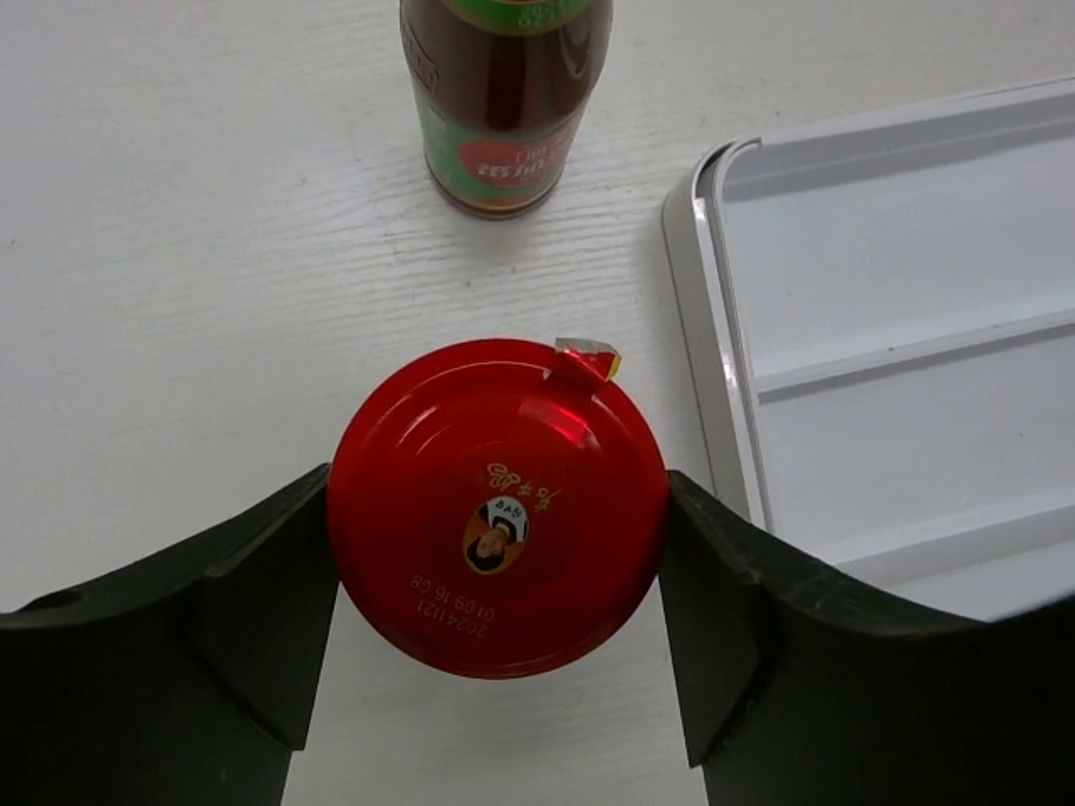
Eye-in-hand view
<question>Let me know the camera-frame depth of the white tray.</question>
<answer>26.1 centimetres</answer>
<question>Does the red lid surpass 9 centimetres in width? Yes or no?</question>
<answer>no</answer>
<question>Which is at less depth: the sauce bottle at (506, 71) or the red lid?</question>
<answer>the red lid</answer>
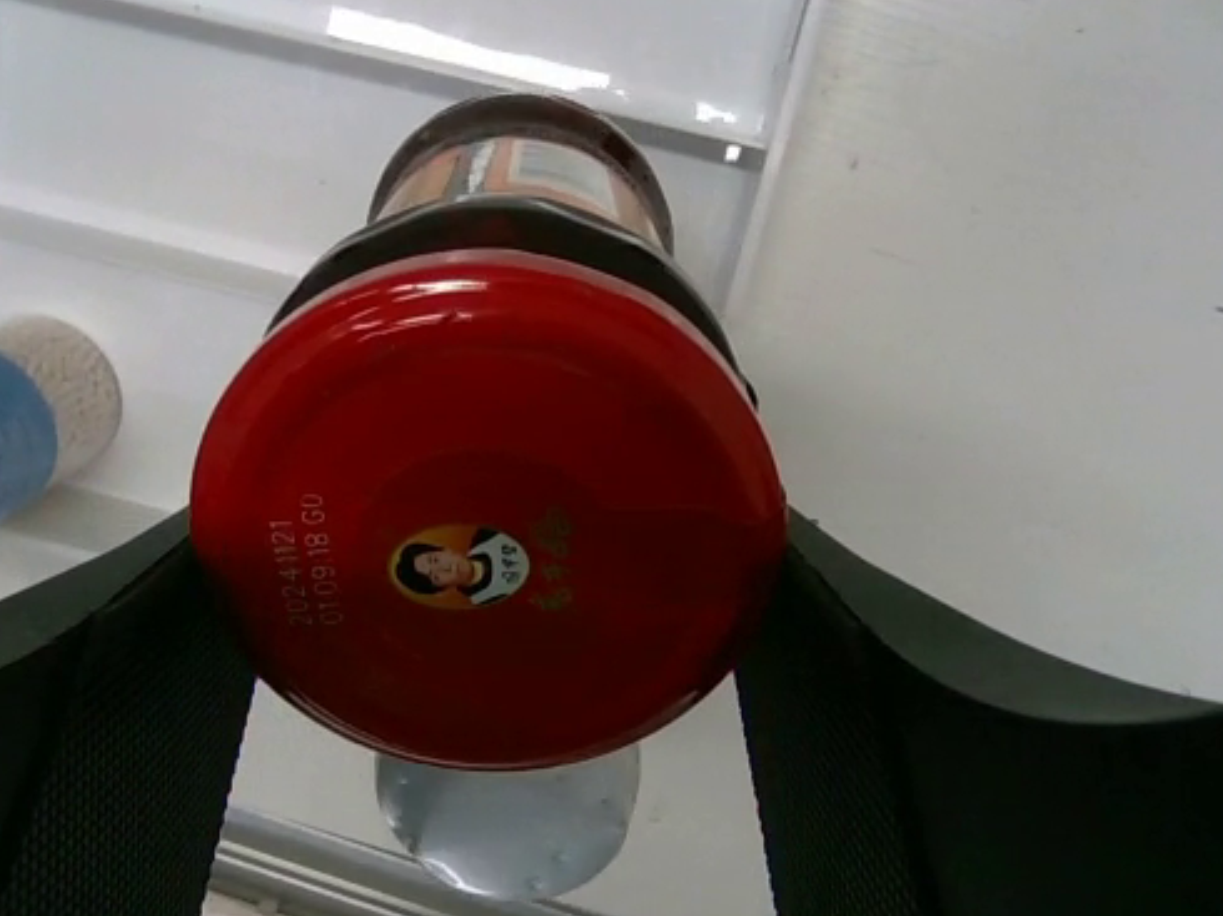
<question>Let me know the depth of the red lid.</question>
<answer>10.4 centimetres</answer>
